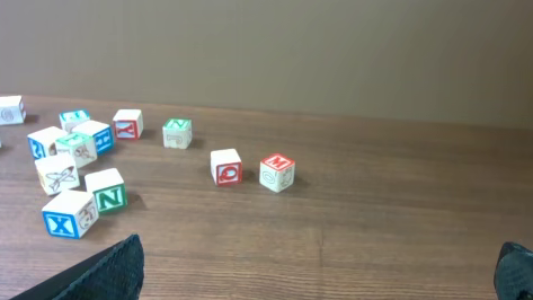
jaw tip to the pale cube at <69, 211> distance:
32 centimeters
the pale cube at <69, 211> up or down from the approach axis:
down
